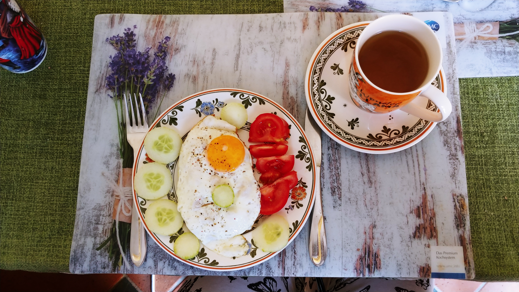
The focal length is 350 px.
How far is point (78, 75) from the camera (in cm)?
46.6
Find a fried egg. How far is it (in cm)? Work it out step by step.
Location: (210, 172)
Edge pixels: (208, 116), (226, 255)
Apparent size = √((226 - 208)² + (255 - 116)²) = 140 px
Actual size ≈ 14.8 cm
Distance from the camera = focal length · actual size / apparent size = 350 · 14.8 / 140 = 37.0 cm
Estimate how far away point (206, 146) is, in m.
0.37
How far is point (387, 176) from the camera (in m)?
0.41
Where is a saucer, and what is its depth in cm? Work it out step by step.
Location: (347, 112)
Edge pixels: (311, 58), (409, 147)
Apparent size = √((409 - 311)² + (147 - 58)²) = 132 px
Actual size ≈ 14.7 cm
Distance from the camera = focal length · actual size / apparent size = 350 · 14.7 / 132 = 39.0 cm
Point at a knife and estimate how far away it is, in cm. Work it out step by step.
Location: (317, 213)
Edge pixels: (308, 109), (318, 266)
Apparent size = √((318 - 308)² + (266 - 109)²) = 157 px
Actual size ≈ 18.0 cm
Distance from the camera = focal length · actual size / apparent size = 350 · 18.0 / 157 = 40.1 cm
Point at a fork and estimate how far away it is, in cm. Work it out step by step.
Location: (135, 143)
Edge pixels: (134, 93), (138, 266)
Apparent size = √((138 - 134)² + (266 - 93)²) = 173 px
Actual size ≈ 19.9 cm
Distance from the camera = focal length · actual size / apparent size = 350 · 19.9 / 173 = 40.3 cm
